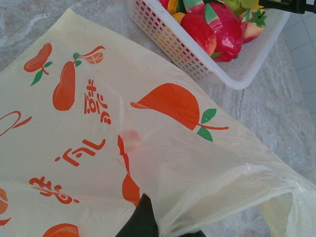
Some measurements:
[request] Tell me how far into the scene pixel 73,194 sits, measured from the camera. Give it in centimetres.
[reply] 23.5 cm.
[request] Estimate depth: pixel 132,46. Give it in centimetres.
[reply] 21.2 cm.
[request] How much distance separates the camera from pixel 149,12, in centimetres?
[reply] 28.1 cm.
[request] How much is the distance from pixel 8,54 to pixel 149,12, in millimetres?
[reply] 207 mm.
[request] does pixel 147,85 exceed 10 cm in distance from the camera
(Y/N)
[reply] Y.
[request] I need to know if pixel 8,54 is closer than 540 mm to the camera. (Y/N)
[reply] Y.
